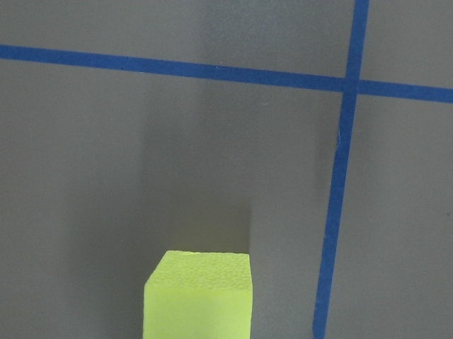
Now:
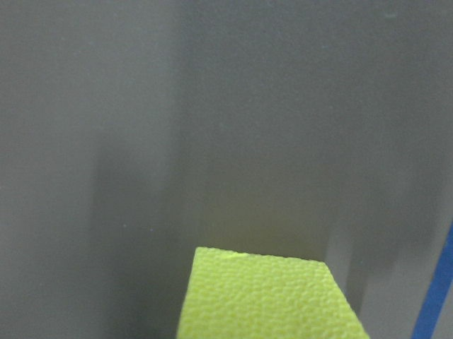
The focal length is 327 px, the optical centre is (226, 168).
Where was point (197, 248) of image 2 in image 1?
[167, 251]
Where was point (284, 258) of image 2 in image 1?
[223, 253]
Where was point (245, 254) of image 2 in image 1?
[197, 253]
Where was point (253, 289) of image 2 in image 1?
[195, 267]
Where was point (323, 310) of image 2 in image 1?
[233, 274]
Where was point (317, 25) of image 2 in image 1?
[223, 113]
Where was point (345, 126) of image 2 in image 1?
[248, 167]
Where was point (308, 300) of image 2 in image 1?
[226, 270]
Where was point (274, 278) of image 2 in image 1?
[211, 262]
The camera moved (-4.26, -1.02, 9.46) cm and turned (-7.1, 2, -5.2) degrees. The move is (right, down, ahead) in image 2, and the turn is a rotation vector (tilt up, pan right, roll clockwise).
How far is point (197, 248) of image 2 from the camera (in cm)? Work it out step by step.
Same point in image 1: (167, 251)
Lens distortion: small
With the camera's turn undone = (167, 251) rotated by (7.1, -2, 5.2) degrees = (151, 203)
Disparity in x = 151 − 197 = -46 px
Pixels from centre = 151 − 226 = -75 px
Depth = (focal length × move right − pixels from centre × move ahead) / disparity = (327 × (-4.26) − (-75) × 9.46) / (-46) = (-1393.02 − (-709.5)) / (-46) = -683.52 / (-46) = 14.9 cm
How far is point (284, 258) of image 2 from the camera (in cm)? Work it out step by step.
Same point in image 1: (223, 253)
Lens distortion: small
With the camera's turn undone = (223, 253) rotated by (7.1, -2, 5.2) degrees = (206, 210)
Disparity in x = 206 − 284 = -78 px
Pixels from centre = 206 − 226 = -20 px
Depth = (focal length × move right − pixels from centre × move ahead) / disparity = (327 × (-4.26) − (-20) × 9.46) / (-78) = (-1393.02 − (-189.2)) / (-78) = -1203.82 / (-78) = 15.4 cm
